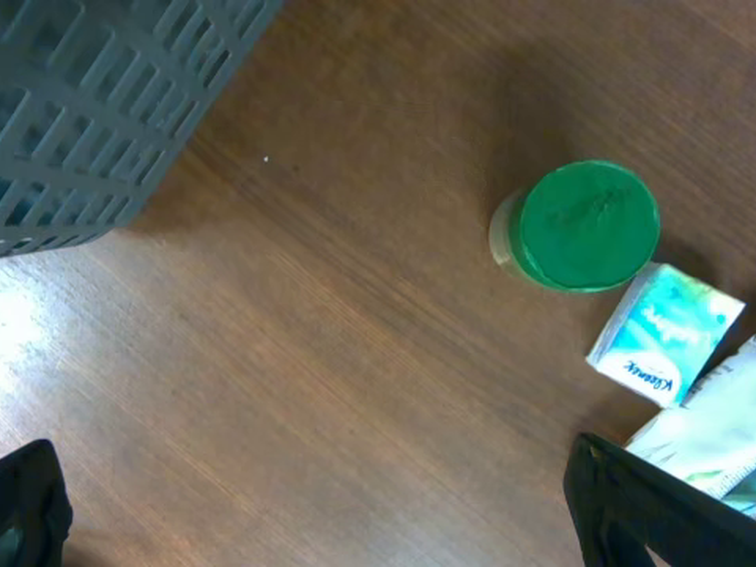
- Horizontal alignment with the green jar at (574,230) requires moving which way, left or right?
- Right.
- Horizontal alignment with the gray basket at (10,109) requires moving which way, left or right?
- Left.
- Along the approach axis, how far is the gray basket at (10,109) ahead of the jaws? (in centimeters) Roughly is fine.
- About 13 centimeters.
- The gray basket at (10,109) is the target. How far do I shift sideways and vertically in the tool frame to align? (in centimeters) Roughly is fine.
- Left 11 centimeters and up 5 centimeters.
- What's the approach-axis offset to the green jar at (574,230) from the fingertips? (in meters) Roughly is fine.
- About 0.17 meters.
